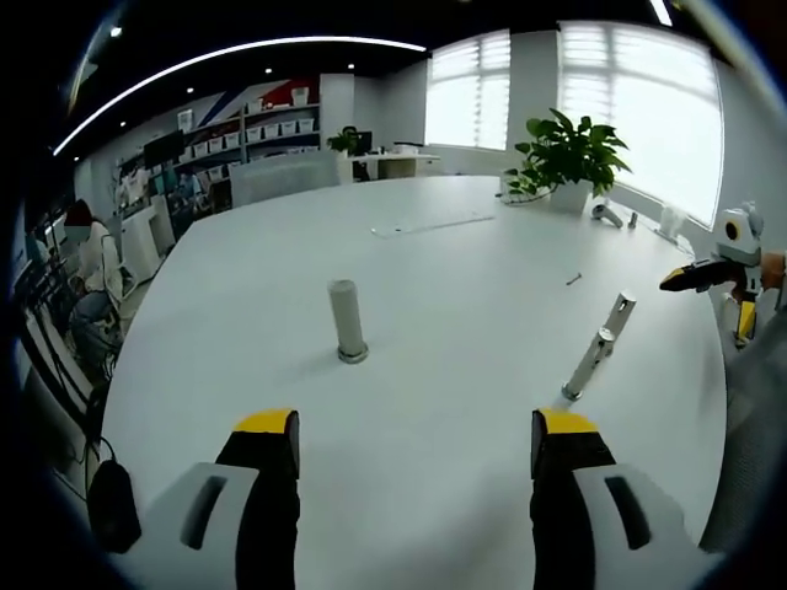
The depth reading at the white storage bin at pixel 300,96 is 323.9cm.
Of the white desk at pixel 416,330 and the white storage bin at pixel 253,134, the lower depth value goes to the white desk.
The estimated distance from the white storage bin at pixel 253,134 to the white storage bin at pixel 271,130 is 31.7cm.
